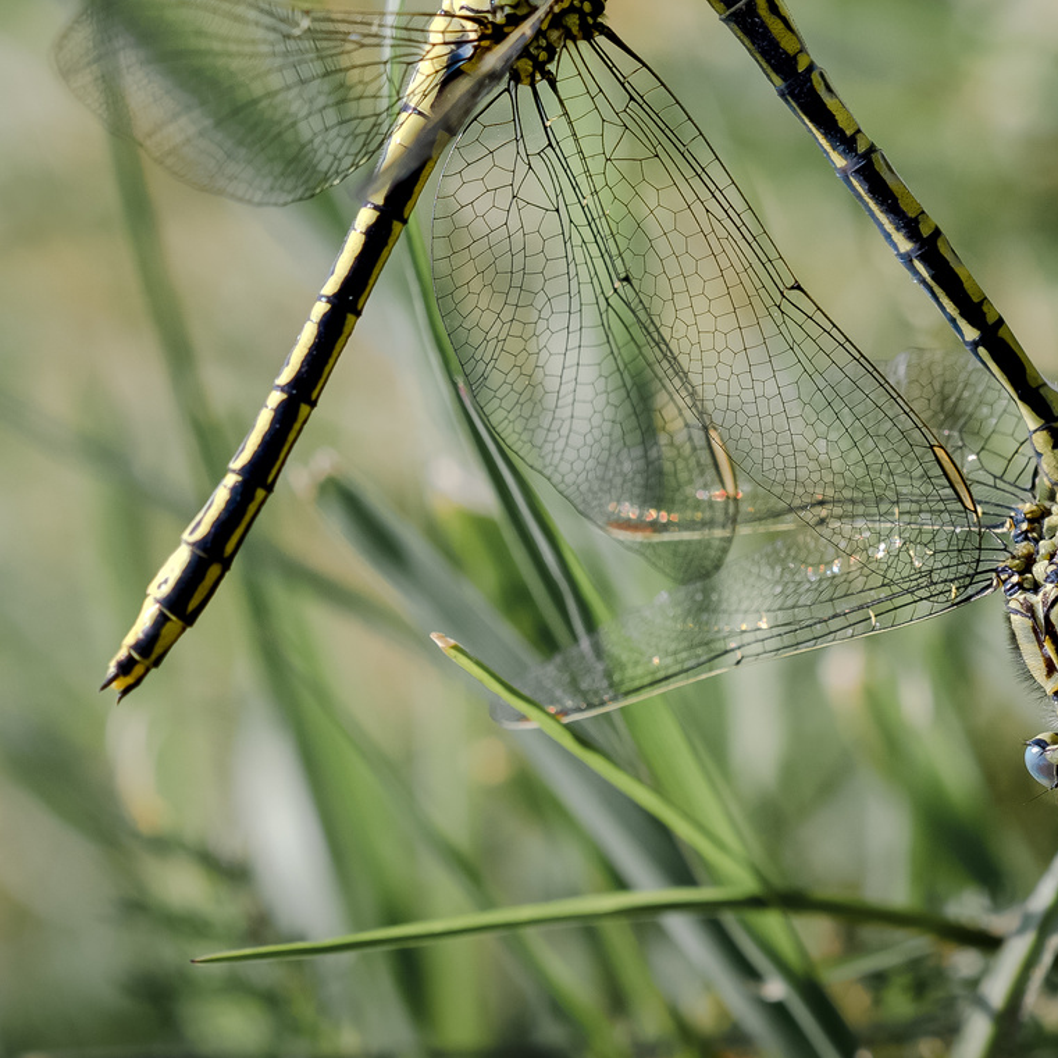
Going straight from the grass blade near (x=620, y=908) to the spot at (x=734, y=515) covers three centimetres.
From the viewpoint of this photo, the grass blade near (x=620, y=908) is nine centimetres away.
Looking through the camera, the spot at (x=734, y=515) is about eleven centimetres away.
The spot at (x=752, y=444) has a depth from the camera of eleven centimetres.
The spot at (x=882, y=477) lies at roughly eleven centimetres from the camera.
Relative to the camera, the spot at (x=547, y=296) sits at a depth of twelve centimetres.
